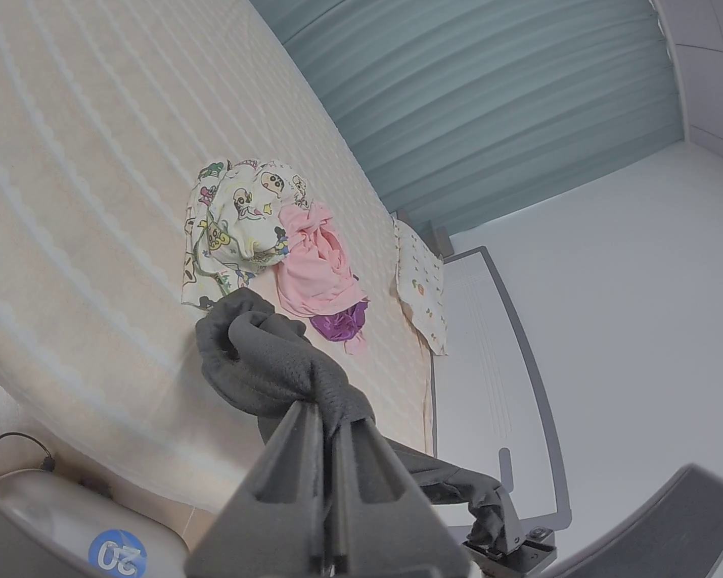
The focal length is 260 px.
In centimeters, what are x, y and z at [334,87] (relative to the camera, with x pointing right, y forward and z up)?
(-13.2, 131.0, 121.5)

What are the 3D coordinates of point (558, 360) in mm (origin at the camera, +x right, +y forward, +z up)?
(782, 908, -292)

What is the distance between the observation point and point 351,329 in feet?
1.903

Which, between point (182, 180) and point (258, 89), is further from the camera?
point (258, 89)

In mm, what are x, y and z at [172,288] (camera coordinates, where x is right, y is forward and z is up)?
(-229, 270, -3)

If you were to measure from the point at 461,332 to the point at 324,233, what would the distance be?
950mm

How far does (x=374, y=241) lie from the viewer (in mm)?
1056

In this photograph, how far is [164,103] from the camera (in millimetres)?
296

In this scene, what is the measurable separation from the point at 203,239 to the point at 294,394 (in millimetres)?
292

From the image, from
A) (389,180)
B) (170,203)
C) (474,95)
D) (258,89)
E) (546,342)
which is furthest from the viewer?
(389,180)

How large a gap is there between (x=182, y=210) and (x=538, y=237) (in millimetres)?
1751

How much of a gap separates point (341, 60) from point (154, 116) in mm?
1427

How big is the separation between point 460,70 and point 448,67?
0.074 meters

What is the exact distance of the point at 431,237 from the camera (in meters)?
1.833

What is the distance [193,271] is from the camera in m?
0.295

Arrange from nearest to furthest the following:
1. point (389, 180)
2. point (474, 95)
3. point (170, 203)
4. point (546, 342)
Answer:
point (170, 203) → point (546, 342) → point (474, 95) → point (389, 180)

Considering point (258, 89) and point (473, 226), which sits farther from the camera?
point (473, 226)

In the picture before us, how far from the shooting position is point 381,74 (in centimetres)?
124.8

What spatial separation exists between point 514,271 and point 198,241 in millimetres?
1503

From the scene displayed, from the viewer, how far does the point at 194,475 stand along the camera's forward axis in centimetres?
22.7

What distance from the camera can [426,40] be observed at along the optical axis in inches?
42.96

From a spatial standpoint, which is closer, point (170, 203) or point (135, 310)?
point (135, 310)

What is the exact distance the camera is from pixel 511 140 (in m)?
1.417
